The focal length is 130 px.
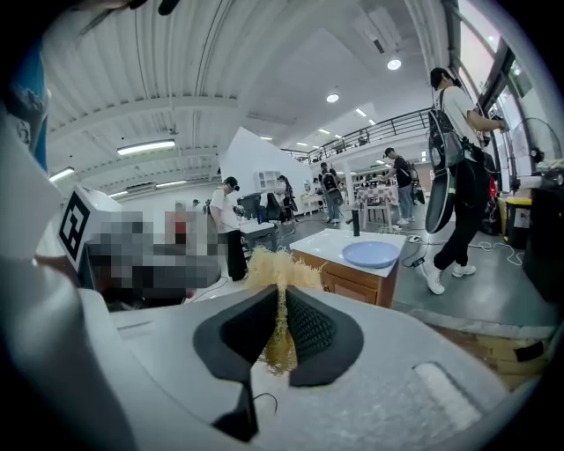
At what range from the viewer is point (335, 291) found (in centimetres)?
61.6

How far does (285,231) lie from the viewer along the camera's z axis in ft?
10.99

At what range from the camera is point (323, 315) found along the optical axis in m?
0.06

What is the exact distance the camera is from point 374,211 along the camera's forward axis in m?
2.74

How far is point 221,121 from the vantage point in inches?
84.85

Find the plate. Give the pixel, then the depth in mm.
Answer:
[371, 255], 513 mm

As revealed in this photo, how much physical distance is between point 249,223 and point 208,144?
2.56m

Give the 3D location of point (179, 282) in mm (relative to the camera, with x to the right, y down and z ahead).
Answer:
(-87, 51, 92)

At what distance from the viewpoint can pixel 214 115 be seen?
6.292 feet

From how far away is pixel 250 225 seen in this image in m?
1.95

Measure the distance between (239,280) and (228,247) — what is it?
1.890 feet

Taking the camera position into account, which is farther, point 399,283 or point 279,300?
point 399,283

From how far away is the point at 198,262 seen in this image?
10.6 centimetres

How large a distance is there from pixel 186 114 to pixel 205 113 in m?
0.34

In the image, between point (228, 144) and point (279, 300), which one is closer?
point (279, 300)

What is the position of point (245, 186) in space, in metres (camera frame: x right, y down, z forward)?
(-0.990, -0.986, 3.536)

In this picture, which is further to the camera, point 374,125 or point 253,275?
point 374,125

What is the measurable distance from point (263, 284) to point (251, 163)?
13.215 feet
